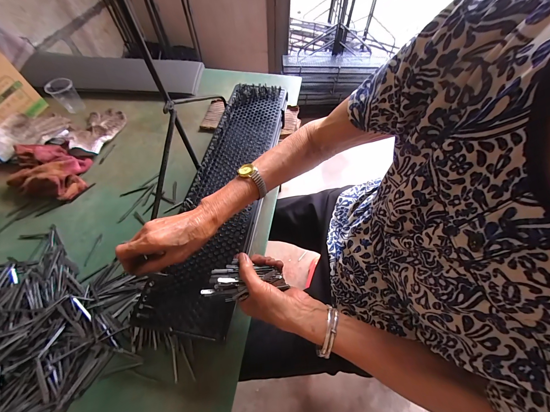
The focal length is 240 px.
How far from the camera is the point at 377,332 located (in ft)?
0.985

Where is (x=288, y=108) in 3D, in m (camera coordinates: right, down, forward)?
(0.039, -0.285, 0.688)

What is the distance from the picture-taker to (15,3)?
89.3cm

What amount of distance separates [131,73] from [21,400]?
35.33 inches

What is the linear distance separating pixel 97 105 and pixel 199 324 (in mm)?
757

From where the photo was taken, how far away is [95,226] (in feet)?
1.676

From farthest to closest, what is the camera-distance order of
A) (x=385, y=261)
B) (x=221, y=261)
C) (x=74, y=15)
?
(x=74, y=15), (x=221, y=261), (x=385, y=261)

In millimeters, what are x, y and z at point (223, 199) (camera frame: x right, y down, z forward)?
(-79, -10, 360)

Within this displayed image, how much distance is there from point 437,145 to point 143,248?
35.8cm

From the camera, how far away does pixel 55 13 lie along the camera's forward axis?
1.033m

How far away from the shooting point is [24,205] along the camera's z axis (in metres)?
0.543

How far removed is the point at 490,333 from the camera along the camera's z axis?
0.217m

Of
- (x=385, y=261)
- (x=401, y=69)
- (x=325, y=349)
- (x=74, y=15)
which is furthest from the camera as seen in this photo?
(x=74, y=15)

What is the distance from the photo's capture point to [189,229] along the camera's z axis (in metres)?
0.324

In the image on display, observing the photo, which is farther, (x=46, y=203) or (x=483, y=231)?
(x=46, y=203)

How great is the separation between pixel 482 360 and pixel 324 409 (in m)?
0.803

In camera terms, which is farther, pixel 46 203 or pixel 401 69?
pixel 46 203

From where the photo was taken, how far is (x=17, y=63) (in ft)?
2.179

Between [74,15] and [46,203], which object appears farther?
[74,15]

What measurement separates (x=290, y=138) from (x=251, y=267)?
8.79 inches

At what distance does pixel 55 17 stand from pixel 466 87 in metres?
1.584

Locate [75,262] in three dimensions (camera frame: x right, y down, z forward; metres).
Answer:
(-0.398, 0.112, 0.469)

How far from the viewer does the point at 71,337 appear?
1.305ft
